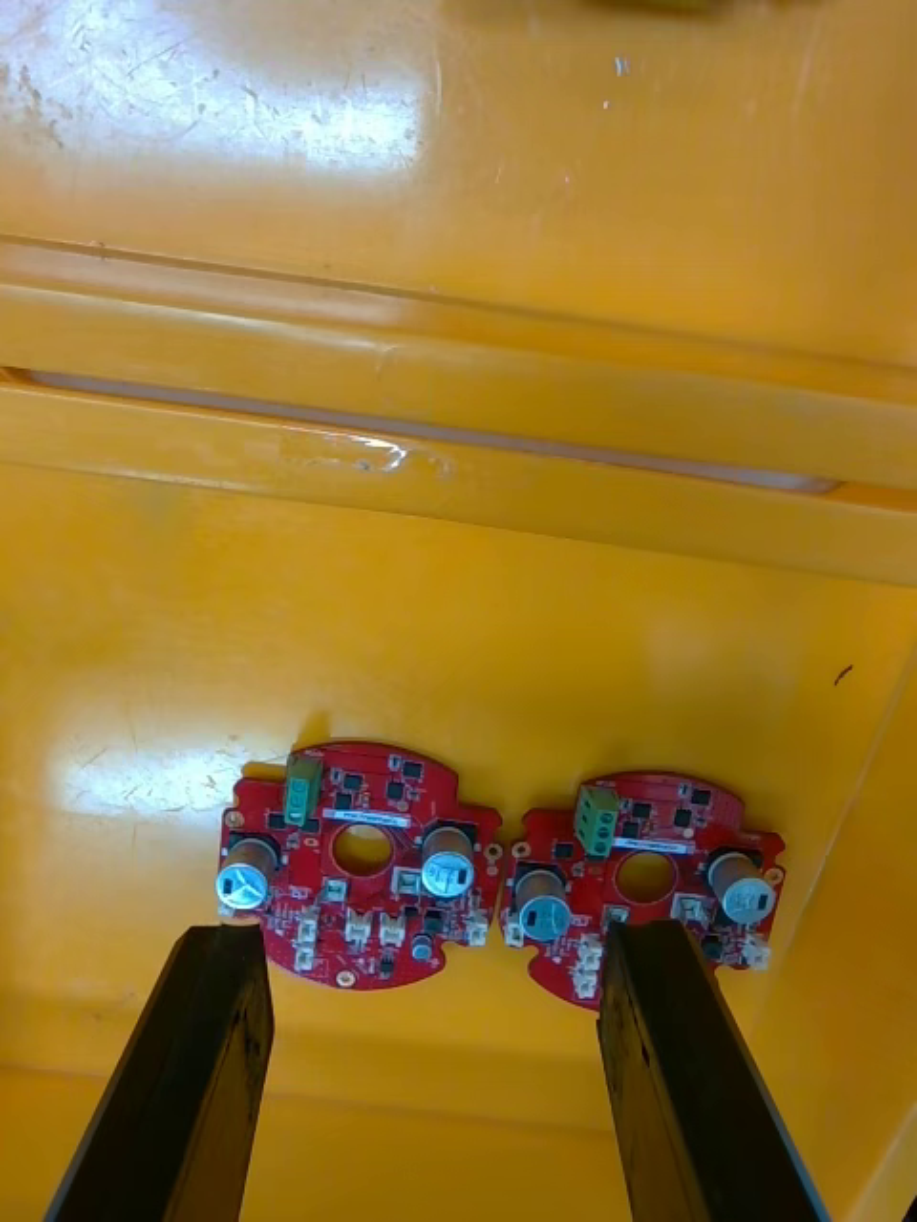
Is the boards seen at (362, 863) more than 4.5 centimetres wide, edge to edge? (yes/no)
Answer: Yes.
Tell me how far into the scene the boards seen at (362, 863) sits, measured from the camera. Roughly is fine.
Answer: Approx. 25 centimetres.
